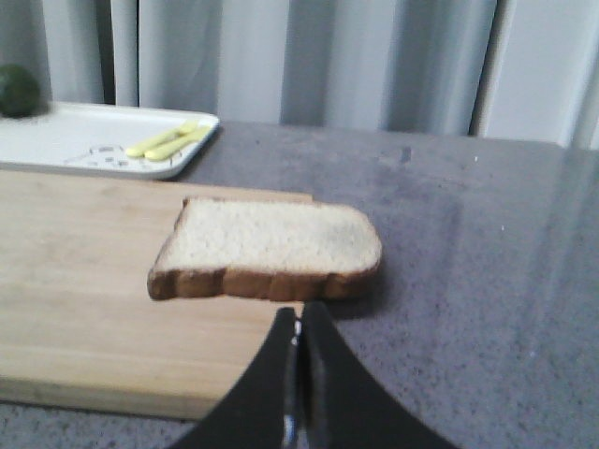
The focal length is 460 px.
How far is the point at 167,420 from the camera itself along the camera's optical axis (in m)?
0.20

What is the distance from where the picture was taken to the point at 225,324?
0.792 feet

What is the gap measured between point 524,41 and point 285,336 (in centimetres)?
70.5

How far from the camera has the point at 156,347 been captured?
222mm

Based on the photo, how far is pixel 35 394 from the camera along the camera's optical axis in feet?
0.66

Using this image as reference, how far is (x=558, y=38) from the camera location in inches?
25.80

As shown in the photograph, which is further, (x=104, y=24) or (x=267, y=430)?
(x=104, y=24)

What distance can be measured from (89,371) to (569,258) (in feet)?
1.14

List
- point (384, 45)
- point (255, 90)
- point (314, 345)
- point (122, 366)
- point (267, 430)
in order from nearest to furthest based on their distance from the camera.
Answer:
point (267, 430) → point (314, 345) → point (122, 366) → point (384, 45) → point (255, 90)

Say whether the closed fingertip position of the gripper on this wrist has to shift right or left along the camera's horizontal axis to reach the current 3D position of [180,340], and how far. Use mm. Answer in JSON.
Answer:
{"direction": "left", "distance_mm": 60}

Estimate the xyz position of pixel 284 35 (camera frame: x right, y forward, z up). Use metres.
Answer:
(-0.017, 0.685, 0.264)

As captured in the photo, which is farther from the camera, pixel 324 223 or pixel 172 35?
pixel 172 35

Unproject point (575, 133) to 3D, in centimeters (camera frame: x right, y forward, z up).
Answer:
(41.9, 69.9, 12.1)

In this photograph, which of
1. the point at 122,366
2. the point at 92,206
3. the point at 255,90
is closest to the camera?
the point at 122,366

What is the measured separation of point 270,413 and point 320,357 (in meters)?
0.02

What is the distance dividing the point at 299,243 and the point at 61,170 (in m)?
0.29

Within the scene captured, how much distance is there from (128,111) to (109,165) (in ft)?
0.74

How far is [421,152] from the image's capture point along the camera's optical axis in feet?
2.07

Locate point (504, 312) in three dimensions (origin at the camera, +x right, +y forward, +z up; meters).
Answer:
(0.130, 0.292, -0.062)

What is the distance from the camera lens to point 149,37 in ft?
2.27

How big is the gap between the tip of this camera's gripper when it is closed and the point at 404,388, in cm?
13.4

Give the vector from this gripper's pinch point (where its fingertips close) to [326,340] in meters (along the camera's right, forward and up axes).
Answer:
(0.003, -0.024, 0.006)

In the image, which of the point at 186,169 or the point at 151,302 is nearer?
the point at 151,302

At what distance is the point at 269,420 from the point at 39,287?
238mm

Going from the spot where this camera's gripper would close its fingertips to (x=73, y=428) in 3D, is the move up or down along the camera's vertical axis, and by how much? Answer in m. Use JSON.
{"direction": "down", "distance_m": 0.059}

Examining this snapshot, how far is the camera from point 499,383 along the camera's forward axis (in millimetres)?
235

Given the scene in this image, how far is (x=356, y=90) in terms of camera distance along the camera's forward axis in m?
0.73
